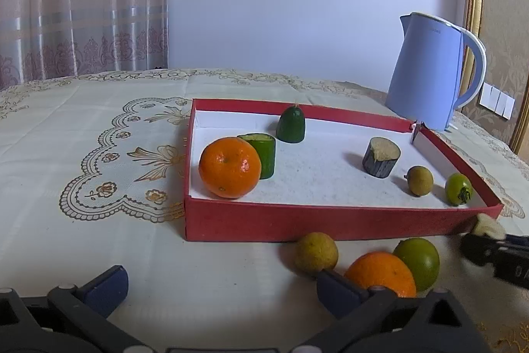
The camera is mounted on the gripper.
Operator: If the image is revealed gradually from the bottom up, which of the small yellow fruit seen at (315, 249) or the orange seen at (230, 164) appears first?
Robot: the small yellow fruit
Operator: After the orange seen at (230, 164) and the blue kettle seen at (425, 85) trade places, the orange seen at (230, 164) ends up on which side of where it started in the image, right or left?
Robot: right
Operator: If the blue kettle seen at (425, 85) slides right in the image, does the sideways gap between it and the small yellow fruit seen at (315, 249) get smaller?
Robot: no
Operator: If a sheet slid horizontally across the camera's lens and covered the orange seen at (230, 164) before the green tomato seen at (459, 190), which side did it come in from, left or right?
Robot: left
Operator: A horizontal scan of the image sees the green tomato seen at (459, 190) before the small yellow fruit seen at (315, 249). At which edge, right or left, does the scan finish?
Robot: left
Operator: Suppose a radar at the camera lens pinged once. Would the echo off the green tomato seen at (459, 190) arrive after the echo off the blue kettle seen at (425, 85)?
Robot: no
